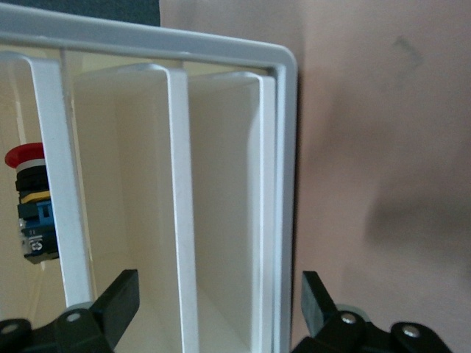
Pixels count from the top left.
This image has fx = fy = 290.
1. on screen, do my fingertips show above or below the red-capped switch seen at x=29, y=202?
below
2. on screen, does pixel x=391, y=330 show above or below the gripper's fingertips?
below
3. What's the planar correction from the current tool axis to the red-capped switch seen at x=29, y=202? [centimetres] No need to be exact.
left 12 centimetres, up 5 centimetres
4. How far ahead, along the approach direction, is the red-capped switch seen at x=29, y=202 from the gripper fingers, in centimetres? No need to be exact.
about 2 centimetres
